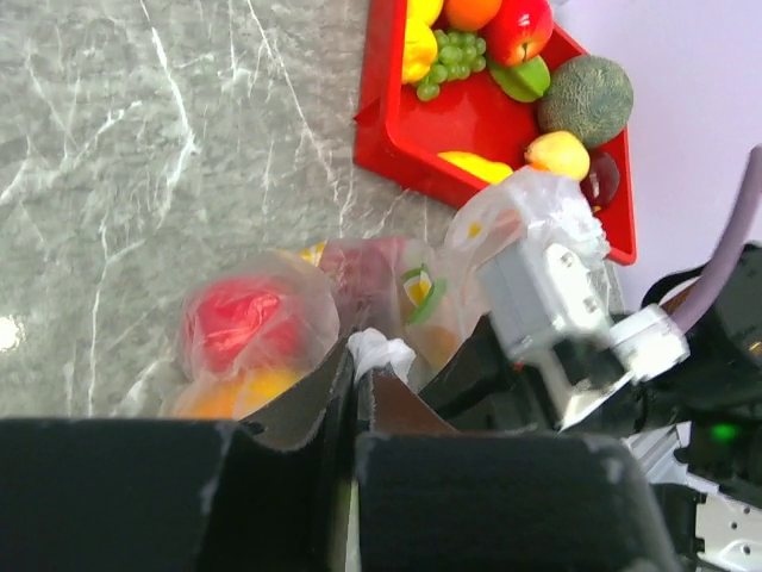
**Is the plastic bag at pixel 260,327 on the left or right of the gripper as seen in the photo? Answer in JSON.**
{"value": "left"}

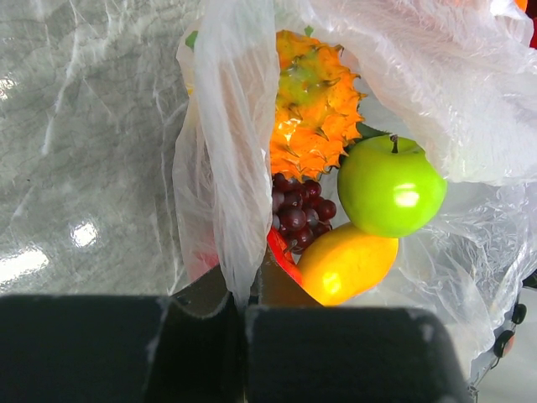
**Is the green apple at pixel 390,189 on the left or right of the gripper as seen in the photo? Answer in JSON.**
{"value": "right"}

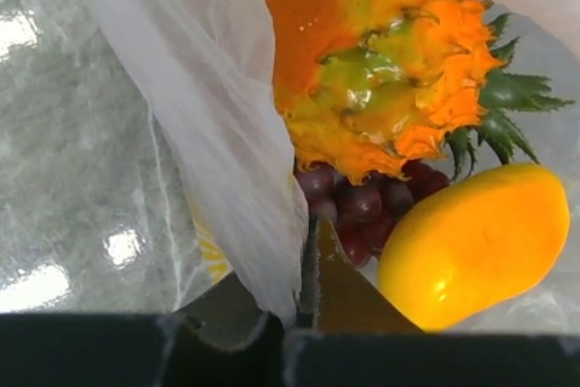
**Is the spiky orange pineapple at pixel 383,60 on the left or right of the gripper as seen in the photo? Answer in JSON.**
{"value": "right"}

